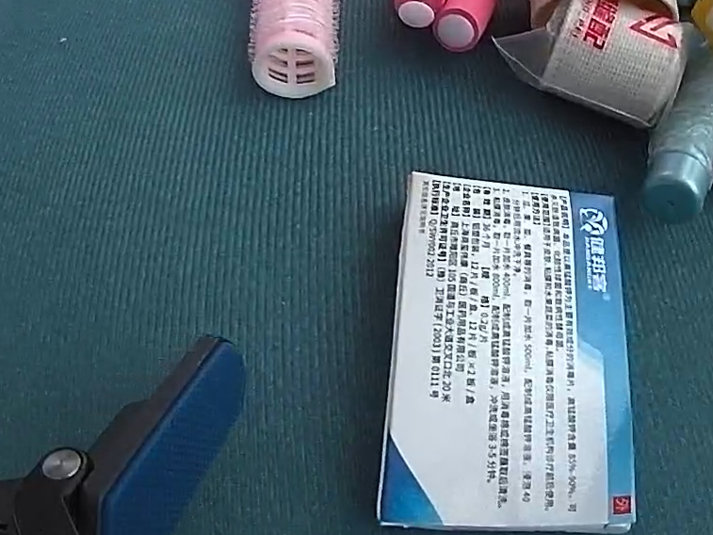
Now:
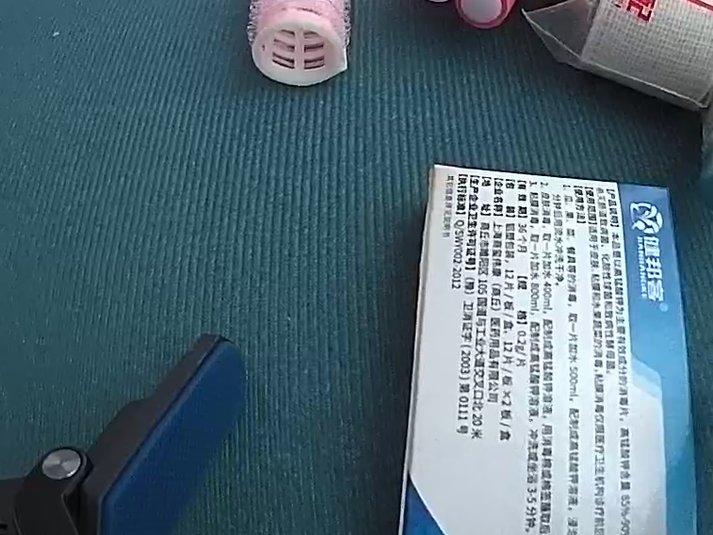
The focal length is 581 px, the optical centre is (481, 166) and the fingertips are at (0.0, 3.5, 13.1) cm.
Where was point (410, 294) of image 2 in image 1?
[390, 281]
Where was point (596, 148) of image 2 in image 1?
[553, 159]
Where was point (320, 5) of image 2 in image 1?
[313, 27]
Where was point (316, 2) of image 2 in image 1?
[310, 25]
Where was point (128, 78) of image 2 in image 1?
[134, 85]
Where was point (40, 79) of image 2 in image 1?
[50, 83]
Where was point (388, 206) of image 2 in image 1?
[370, 206]
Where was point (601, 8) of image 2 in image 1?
[560, 38]
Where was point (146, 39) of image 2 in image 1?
[150, 49]
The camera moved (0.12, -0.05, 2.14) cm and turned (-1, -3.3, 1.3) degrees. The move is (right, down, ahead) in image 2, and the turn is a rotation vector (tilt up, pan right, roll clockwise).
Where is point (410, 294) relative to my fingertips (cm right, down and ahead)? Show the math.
In image 1: (390, 281)
Lens distortion: too large to triangulate
Estimated depth ≈ 12.8 cm
Right of the camera = (x - centre x) · depth / focal length = (410 - 481) · 12.8 / 581 = -1.6 cm
Down from the camera = (y - centre y) · depth / focal length = (294 - 166) · 12.8 / 581 = 2.8 cm
Offset = (right, down, depth) - fingertips = (-1.6, 2.8, 12.8) - (0.0, 3.5, 13.1) = (-1.6, -0.7, -0.3) cm
Between the fingers? yes
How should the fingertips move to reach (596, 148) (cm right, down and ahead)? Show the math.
In image 1: (553, 159)
Lens distortion: small
With the camera's turn undone = (553, 159) rotated by (1, 3.3, -1.3) degrees = (587, 147)
Shift in x = 587 - 596 = -9 px, too small to triangulate
Estimated depth ≈ 15.7 cm
Right of the camera = (x - centre x) · depth / focal length = (596 - 481) · 15.7 / 581 = 3.1 cm
Down from the camera = (y - centre y) · depth / focal length = (148 - 166) · 15.7 / 581 = -0.5 cm
Offset = (right, down, depth) - fingertips = (3.1, -0.5, 15.7) - (0.0, 3.5, 13.1) = (3.1, -4.0, 2.6) cm
Between the fingers? no
